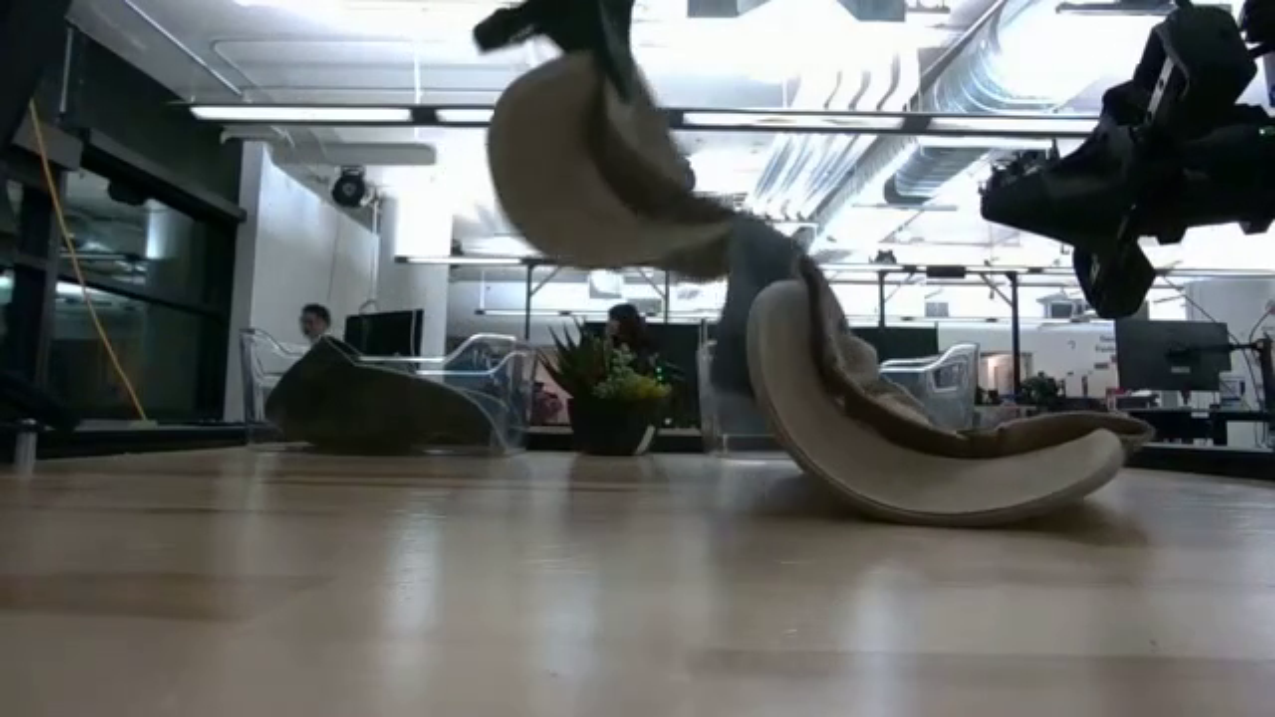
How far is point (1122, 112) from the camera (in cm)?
42.0
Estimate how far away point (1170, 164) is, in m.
0.355
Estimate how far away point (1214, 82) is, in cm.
30.9
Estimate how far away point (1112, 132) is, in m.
0.376
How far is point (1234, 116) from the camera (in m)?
0.376
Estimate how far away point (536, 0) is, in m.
0.451
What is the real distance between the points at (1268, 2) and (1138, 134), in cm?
11.3
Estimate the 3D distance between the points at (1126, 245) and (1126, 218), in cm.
2.8
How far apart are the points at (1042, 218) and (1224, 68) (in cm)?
11.5
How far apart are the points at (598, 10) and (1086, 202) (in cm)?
32.2
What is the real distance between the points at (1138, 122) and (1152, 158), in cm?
7.3
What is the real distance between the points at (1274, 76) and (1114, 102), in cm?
7.5
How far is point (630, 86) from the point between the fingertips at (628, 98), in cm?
0.9
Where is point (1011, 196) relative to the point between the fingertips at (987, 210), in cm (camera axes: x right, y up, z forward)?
0.9, 0.6, -1.2
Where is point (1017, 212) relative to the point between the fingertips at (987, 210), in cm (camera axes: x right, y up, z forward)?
1.1, -0.4, -1.4
